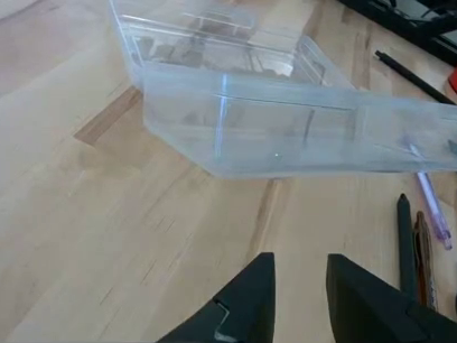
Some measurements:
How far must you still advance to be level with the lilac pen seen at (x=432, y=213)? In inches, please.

6.6 inches

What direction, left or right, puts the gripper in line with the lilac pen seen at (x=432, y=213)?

Right

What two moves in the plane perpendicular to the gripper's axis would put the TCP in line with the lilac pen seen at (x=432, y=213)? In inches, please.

Right: 4.6 inches / down: 1.8 inches

